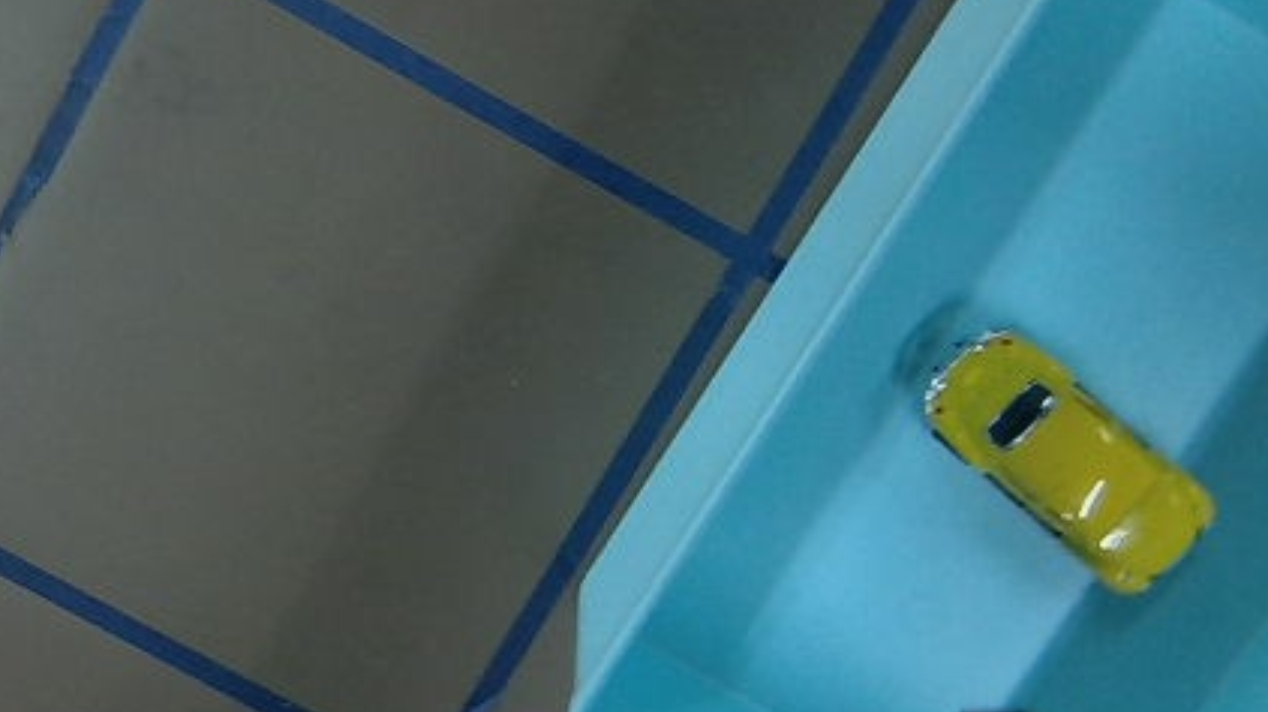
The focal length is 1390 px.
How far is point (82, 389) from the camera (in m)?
0.52
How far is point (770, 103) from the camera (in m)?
0.49
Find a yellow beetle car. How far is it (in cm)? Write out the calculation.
Position in the image: (1008, 410)
Endpoints: (950, 358), (1180, 556)
Span in pixels = sqrt((1180 - 950)**2 + (556 - 358)**2) = 303 px
Physical span ~ 10.4 cm
Depth = focal length * physical span / span in pixels = 1390 * 10.4 / 303 = 47.7 cm
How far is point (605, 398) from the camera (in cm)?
50.7
